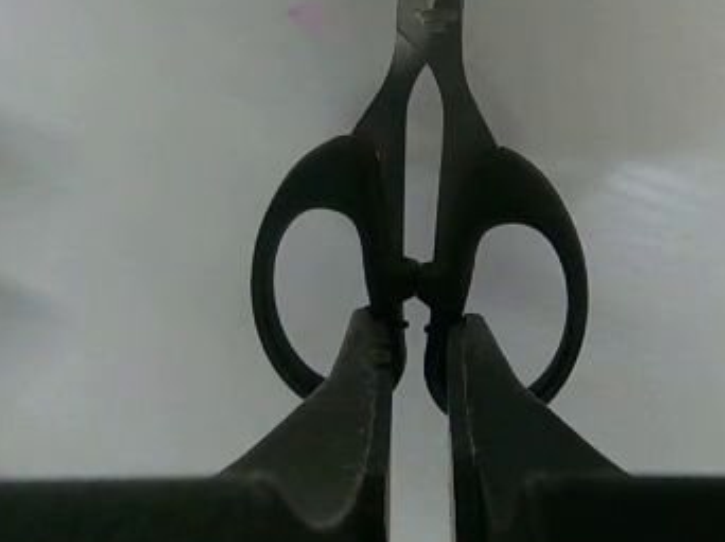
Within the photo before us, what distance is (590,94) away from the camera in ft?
0.53

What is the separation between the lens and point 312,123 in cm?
18.8

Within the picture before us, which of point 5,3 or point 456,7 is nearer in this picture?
point 456,7

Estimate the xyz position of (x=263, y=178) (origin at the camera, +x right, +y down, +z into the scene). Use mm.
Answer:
(-23, -22, 201)

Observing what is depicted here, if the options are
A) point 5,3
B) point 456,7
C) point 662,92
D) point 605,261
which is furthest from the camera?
point 5,3

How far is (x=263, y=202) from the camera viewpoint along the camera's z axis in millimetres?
204

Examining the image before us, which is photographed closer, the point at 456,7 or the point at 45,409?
the point at 456,7

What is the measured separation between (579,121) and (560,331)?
0.173 ft

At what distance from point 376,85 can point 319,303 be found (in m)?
0.06

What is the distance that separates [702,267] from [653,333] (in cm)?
2.0

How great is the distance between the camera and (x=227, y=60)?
0.19 metres

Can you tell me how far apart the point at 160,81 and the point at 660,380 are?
5.35 inches

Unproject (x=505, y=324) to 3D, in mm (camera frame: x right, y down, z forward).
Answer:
(34, 13, 198)

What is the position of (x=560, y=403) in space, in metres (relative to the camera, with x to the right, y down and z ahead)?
(0.049, 0.032, 0.204)

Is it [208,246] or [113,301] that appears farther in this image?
[113,301]

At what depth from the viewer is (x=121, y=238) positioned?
22.8 centimetres

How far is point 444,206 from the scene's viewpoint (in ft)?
0.44

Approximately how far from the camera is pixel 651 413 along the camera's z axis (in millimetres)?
197

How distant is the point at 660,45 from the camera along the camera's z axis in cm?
15.1

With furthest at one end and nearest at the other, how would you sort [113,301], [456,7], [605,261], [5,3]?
[113,301]
[5,3]
[605,261]
[456,7]

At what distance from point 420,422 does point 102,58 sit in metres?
0.12

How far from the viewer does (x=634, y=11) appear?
0.490 feet

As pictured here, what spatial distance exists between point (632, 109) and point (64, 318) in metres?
0.17
